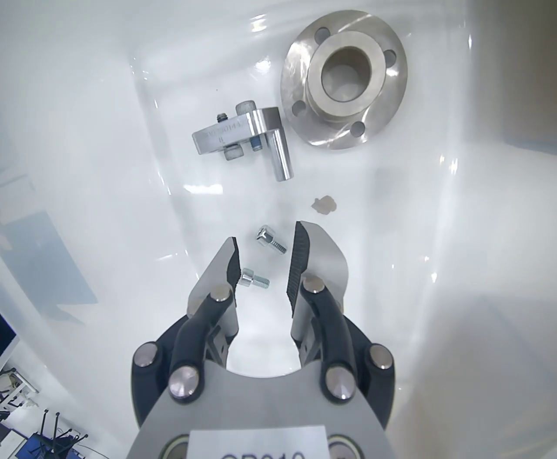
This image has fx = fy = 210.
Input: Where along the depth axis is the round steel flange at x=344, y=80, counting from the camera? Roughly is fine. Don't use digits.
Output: ten centimetres
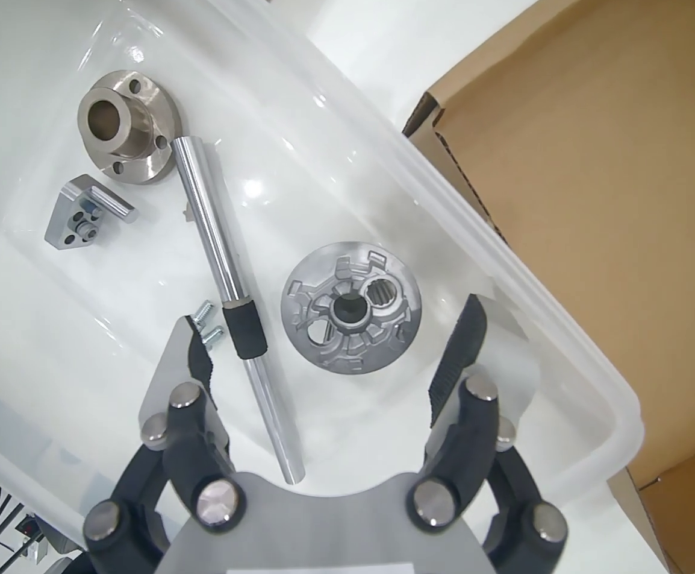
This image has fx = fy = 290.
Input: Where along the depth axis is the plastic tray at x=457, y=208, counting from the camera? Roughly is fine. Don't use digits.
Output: nine centimetres
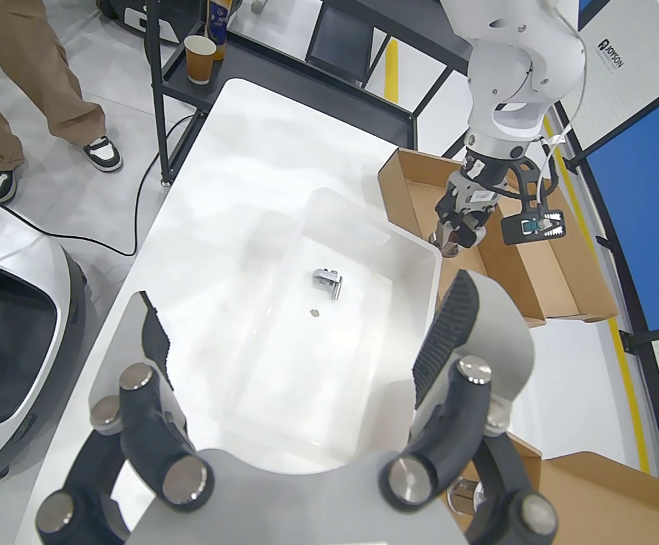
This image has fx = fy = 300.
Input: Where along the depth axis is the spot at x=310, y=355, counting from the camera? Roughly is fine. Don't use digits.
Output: thirty-eight centimetres
